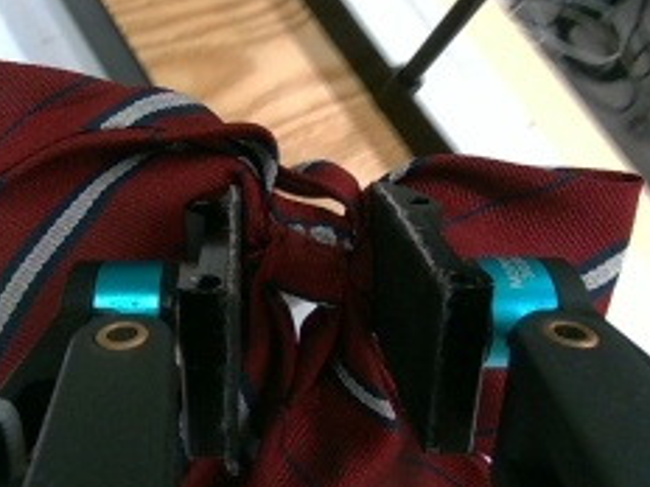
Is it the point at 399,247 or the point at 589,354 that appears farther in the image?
the point at 399,247

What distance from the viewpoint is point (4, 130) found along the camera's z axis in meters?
0.096

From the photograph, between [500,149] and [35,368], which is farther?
[500,149]

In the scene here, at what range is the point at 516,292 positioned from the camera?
80 millimetres

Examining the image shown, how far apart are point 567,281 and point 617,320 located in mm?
227

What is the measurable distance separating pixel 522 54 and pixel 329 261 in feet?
0.983

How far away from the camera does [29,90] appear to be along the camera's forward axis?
99 mm

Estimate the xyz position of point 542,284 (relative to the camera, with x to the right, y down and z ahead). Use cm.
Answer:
(2.7, 0.5, 8.2)

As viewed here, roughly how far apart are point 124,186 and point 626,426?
0.075 metres

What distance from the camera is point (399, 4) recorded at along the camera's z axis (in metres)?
0.310

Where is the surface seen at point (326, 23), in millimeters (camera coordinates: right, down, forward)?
(0, -96, 263)

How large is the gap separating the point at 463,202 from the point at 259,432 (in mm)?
53

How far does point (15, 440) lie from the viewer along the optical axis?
59 millimetres

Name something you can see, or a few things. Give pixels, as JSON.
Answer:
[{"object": "tie", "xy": [57, 191]}]

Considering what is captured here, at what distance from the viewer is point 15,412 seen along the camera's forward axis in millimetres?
61

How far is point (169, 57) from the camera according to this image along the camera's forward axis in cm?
23.0

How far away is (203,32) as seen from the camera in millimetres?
241

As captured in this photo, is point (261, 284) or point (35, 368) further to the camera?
point (261, 284)
